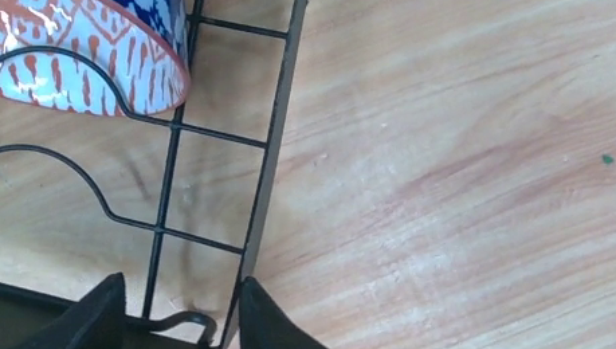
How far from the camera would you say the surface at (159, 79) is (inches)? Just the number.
7.4
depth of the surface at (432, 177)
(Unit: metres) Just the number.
0.217
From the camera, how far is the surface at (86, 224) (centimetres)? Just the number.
21.3
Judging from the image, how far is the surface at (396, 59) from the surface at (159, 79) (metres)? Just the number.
0.085
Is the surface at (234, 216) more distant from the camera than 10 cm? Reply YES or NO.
YES.
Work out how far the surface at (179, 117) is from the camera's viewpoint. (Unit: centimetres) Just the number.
21.3
